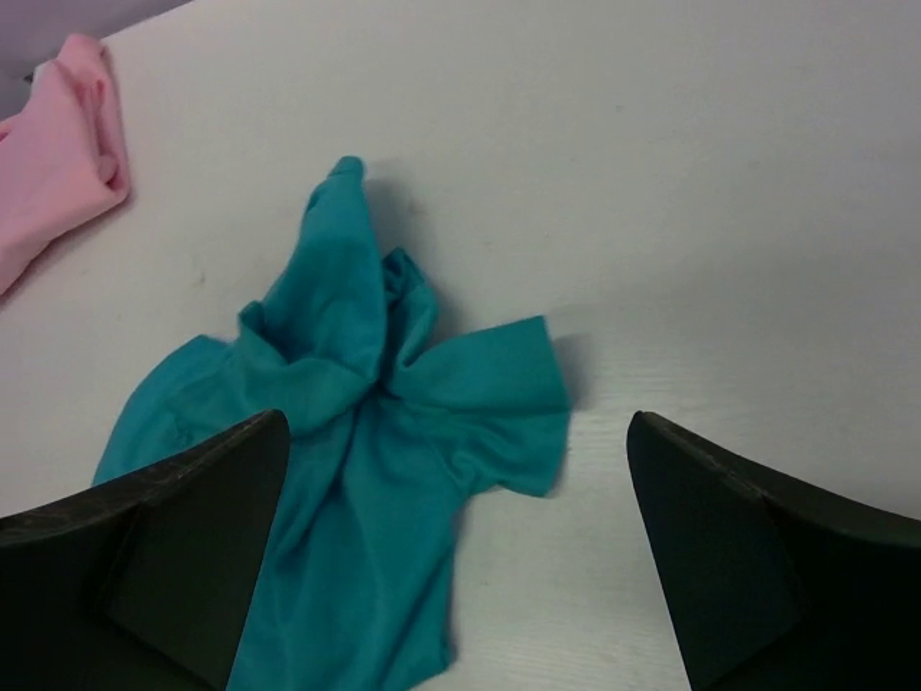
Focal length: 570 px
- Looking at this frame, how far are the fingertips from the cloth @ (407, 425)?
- 0.189 meters
